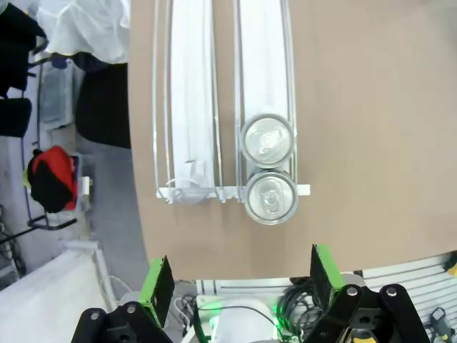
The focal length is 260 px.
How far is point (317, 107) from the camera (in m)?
0.370
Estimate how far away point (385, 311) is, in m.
0.084
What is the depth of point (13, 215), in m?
1.567
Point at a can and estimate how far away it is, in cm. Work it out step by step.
Pixel: (267, 133)
Opposite edges: (266, 168), (269, 114)
Size in the image = sqrt((269 - 266)^2 + (168 - 114)^2) = 54 px
Actual size: about 5.3 cm
Depth = focal length * actual size / size in the image = 260 * 5.3 / 54 = 25.5 cm
